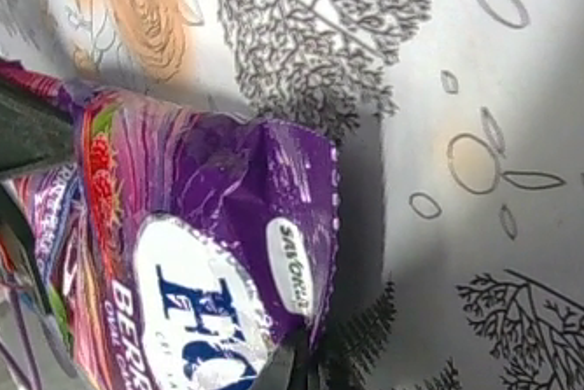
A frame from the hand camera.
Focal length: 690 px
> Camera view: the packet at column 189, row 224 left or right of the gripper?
Left.
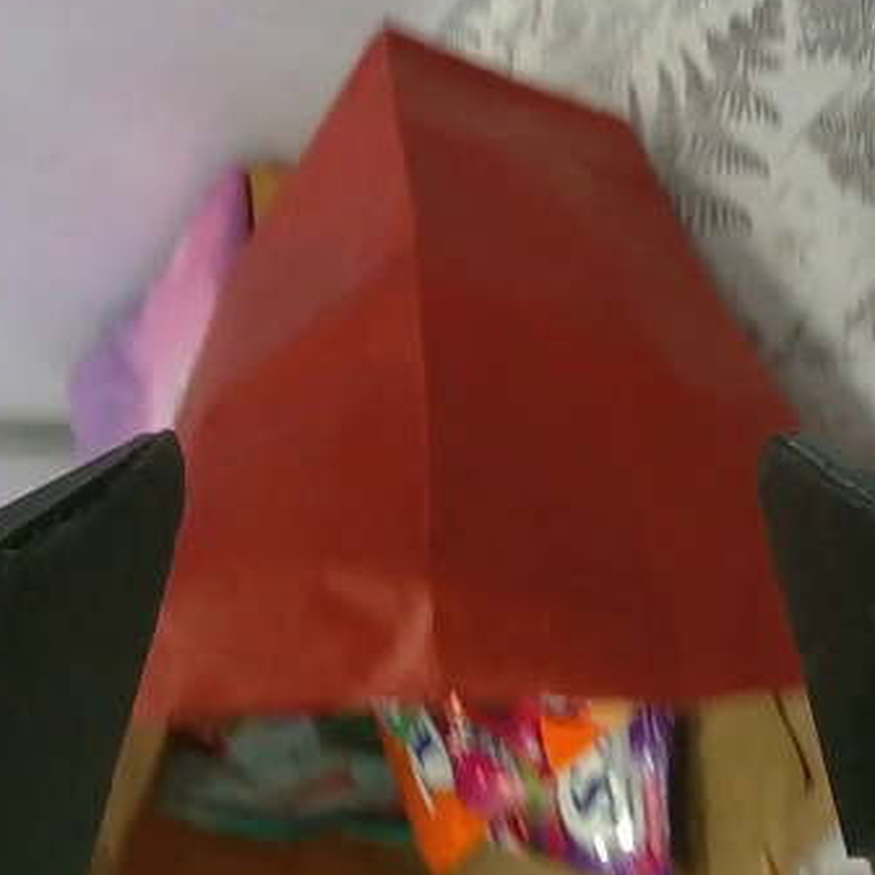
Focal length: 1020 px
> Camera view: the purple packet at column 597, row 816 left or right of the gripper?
Right.
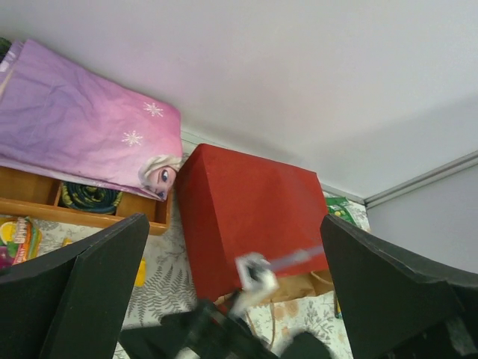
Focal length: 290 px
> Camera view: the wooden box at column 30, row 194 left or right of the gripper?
Left.
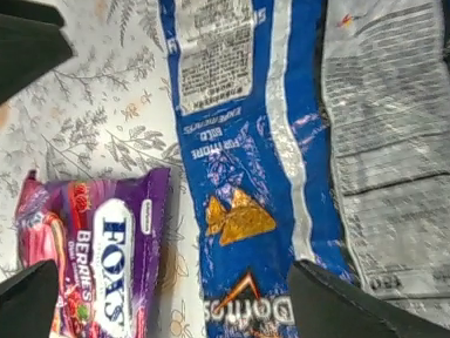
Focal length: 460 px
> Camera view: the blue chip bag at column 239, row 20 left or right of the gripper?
Right.
